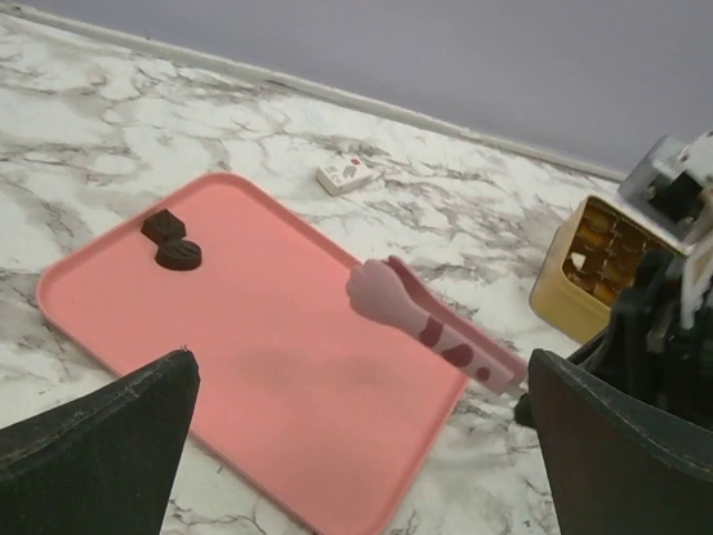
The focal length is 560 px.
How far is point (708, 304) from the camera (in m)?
0.26
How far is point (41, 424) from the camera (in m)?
0.09
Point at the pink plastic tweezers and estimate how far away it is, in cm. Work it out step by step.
Position in the image: (392, 301)
Opposite edges: (355, 267), (505, 390)
Size in the image = √((505 − 355)² + (390 − 267)²) = 194 px
Actual size ≈ 11.9 cm
Distance = focal length × actual size / size in the image = 560 × 11.9 / 194 = 34.4 cm
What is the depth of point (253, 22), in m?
0.64
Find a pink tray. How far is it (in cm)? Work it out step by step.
Position in the image: (328, 397)
Opposite edges: (122, 226), (420, 464)
Size in the image = √((420 − 122)² + (464 − 226)²) = 381 px
Actual size ≈ 30.9 cm
Distance = focal length × actual size / size in the image = 560 × 30.9 / 381 = 45.4 cm
